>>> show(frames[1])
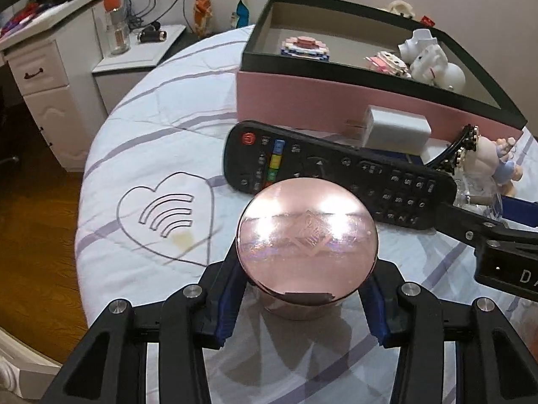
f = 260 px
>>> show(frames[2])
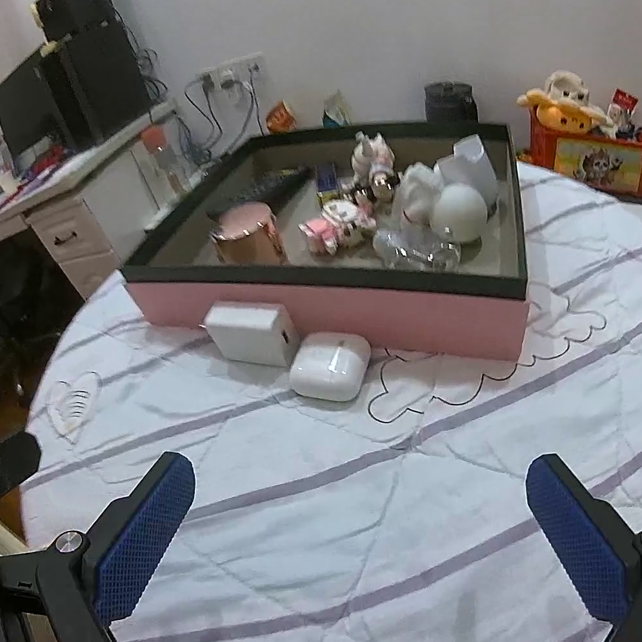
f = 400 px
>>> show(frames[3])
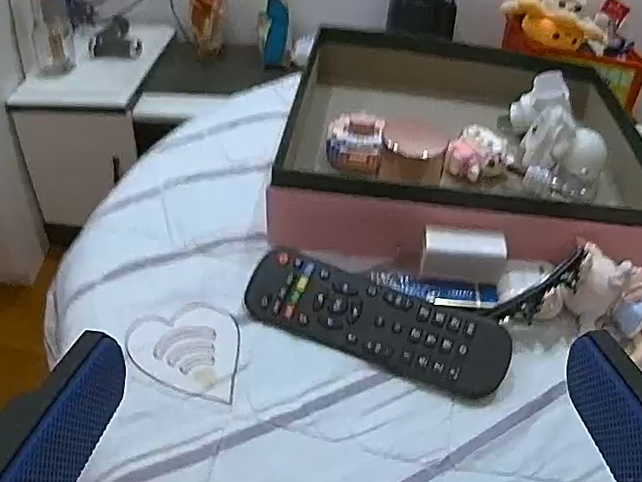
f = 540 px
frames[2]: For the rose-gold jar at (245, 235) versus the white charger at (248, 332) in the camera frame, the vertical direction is up.
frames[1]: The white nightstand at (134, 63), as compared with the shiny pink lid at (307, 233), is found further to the left in the image.
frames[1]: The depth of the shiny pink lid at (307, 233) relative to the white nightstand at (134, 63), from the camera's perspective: closer.
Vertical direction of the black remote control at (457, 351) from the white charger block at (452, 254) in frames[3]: down
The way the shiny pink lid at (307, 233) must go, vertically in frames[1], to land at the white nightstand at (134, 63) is up.
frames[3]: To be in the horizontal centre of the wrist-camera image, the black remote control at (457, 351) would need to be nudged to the left.
